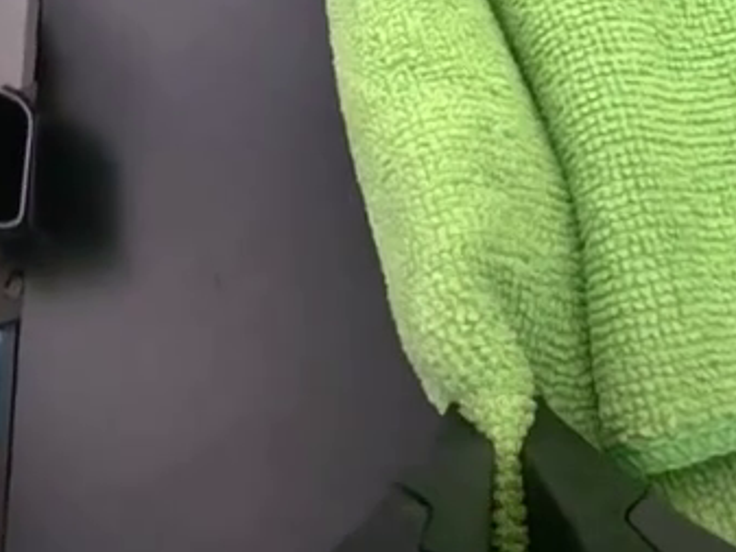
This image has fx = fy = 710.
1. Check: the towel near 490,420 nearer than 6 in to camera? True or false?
true
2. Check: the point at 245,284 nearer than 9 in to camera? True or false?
true
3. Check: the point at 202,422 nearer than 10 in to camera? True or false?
true
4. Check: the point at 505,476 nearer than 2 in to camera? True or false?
false
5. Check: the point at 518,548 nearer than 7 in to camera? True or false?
true
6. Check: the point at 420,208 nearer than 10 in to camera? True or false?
true
